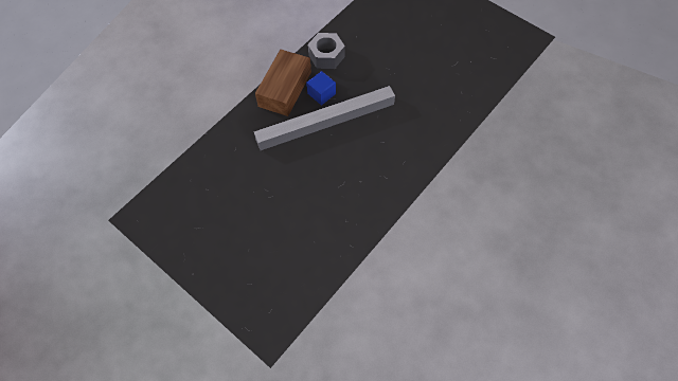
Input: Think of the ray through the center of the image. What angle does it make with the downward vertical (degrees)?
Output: 27°.
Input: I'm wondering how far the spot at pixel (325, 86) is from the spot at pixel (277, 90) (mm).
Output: 56 millimetres.
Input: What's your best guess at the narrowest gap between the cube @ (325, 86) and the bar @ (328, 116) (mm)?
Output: 15 millimetres.
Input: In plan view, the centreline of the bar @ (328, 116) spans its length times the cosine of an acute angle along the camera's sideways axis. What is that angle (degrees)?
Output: 22°.
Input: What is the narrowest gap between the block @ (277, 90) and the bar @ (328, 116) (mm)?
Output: 16 millimetres.
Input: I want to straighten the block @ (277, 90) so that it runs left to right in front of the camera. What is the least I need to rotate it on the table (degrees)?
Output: 69°.
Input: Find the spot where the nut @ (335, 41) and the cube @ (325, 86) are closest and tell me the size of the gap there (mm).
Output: 22 millimetres.
